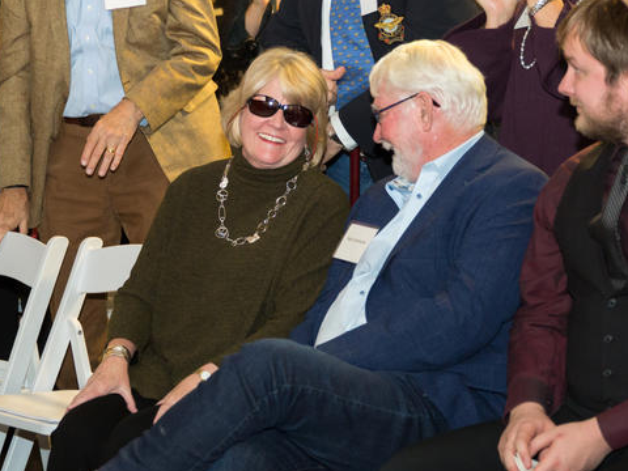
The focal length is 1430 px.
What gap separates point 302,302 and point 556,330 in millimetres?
655

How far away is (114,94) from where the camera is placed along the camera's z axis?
4366mm

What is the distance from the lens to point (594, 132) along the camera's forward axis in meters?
2.66

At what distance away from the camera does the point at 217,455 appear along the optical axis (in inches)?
108

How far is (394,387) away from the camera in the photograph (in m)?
2.83

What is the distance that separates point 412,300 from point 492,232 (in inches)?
8.6

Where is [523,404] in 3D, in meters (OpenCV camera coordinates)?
(0.38, 0.31, 2.65)

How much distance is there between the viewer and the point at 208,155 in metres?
4.44

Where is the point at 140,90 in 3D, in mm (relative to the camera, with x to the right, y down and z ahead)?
(-512, -427, 4209)

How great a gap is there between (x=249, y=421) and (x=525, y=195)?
2.40ft

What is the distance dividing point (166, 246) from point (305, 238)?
1.17ft

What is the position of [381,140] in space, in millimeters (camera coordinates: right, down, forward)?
(146, -206, 3117)

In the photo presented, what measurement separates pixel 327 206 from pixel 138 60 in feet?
4.14

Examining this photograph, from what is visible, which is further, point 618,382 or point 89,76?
point 89,76

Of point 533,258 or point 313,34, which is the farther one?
point 313,34

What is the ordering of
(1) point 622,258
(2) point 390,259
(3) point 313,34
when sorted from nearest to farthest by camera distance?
(1) point 622,258 < (2) point 390,259 < (3) point 313,34

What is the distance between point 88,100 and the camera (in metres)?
4.38

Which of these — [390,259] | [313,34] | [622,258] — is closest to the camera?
[622,258]

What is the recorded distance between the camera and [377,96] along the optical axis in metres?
3.09

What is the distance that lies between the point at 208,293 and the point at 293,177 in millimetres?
333

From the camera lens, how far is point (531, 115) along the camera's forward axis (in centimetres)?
351

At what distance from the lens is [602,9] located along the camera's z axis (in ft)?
8.72
